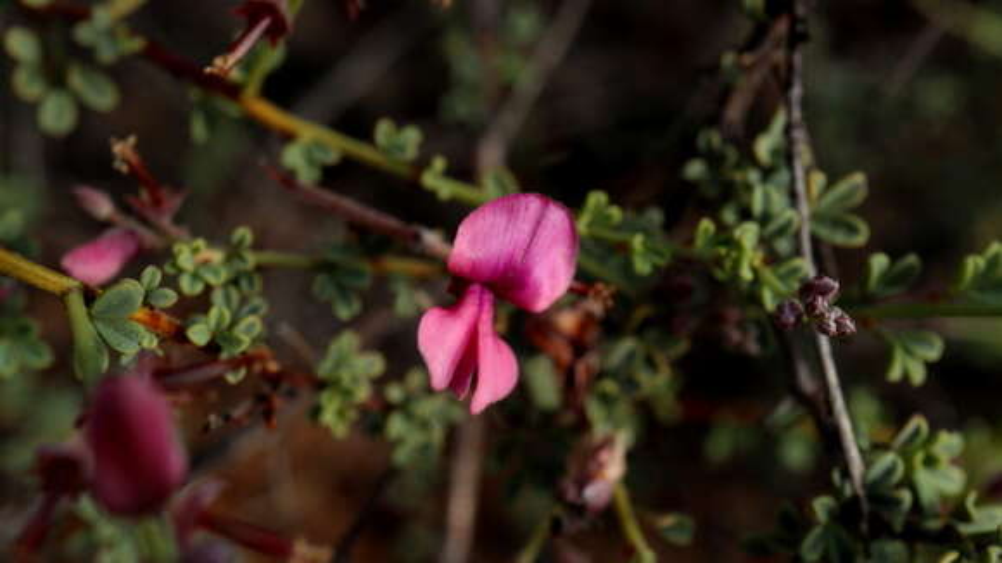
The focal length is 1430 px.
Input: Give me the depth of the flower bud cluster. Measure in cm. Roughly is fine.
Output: 10 cm
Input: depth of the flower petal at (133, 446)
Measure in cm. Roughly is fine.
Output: 8 cm
